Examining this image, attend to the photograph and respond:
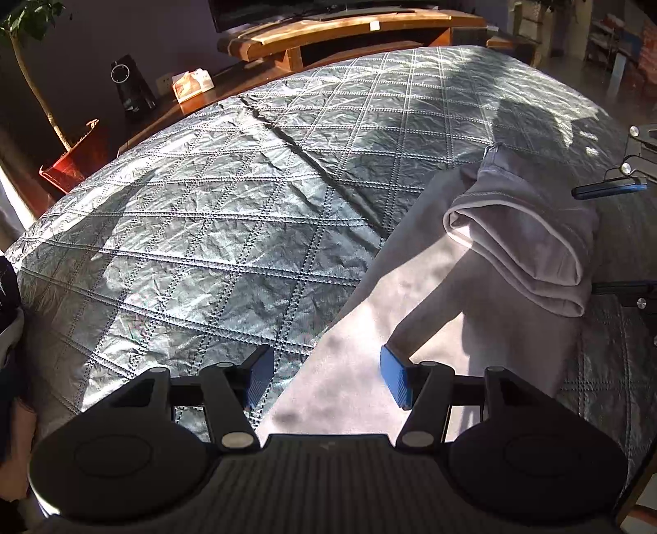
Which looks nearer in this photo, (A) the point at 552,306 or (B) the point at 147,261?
(A) the point at 552,306

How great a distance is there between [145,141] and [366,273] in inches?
15.76

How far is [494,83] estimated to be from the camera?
1.222ft

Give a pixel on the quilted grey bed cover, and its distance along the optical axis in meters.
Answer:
(214, 229), 0.242 meters

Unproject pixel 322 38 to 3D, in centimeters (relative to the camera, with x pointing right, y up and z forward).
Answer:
(-1.5, 75.0, 74.0)

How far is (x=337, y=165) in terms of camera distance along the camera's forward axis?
0.882ft

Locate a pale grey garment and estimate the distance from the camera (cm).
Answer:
(444, 287), 17.6 cm

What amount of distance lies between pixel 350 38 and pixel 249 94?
0.796 metres

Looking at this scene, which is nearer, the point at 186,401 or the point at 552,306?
the point at 186,401

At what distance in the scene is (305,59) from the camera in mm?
807

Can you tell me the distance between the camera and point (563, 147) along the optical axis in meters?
0.266

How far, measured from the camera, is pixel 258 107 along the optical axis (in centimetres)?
36.3

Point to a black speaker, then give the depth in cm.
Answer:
(131,88), 70.1 cm

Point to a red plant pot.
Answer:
(61,168)

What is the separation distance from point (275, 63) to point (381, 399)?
3.537ft

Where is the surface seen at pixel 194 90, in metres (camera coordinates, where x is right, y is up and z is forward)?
(-0.433, 0.611, 0.791)

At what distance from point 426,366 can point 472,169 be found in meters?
0.180

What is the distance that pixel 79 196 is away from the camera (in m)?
0.315

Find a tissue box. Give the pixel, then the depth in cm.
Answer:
(192, 84), 77.3 cm

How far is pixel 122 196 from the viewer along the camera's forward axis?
305 mm

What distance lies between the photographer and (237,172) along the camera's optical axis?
0.286 metres

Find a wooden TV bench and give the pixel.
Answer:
[349, 37]
